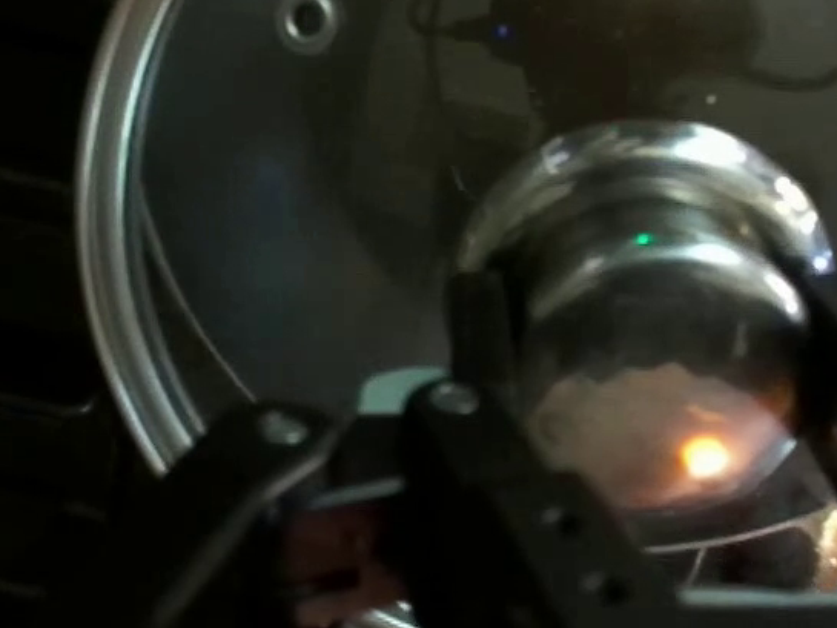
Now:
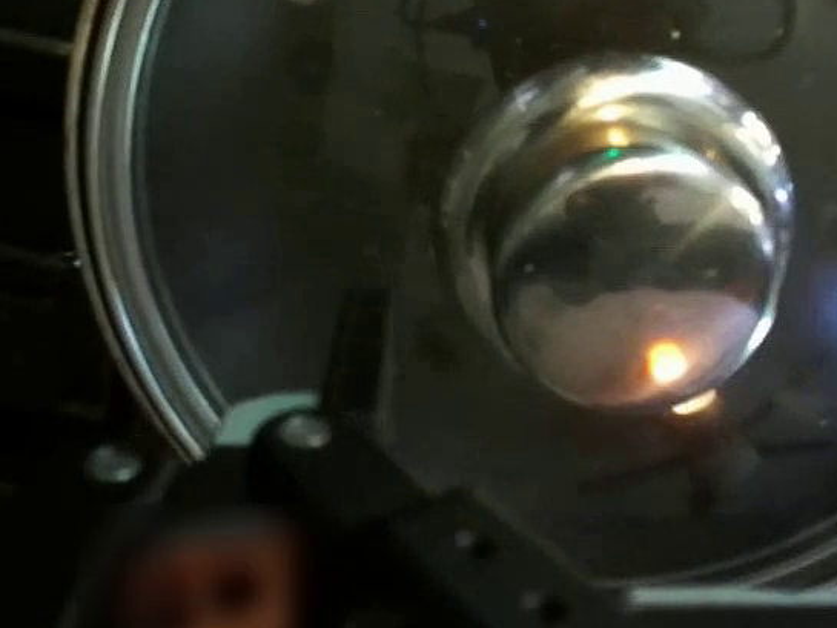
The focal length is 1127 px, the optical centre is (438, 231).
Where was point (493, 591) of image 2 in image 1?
on the gripper
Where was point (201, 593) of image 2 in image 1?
on the gripper
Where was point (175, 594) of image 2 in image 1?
on the gripper
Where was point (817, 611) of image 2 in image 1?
on the gripper
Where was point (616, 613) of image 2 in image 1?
on the gripper
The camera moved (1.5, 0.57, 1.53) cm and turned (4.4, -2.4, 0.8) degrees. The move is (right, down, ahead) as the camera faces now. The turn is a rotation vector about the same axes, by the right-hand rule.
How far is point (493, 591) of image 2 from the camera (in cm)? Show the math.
Same point in image 1: it moves with the camera, so can't triangulate
Estimated depth: about 8.8 cm
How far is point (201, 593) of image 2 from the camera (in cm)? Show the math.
Same point in image 1: it moves with the camera, so can't triangulate
Estimated depth: about 11.3 cm
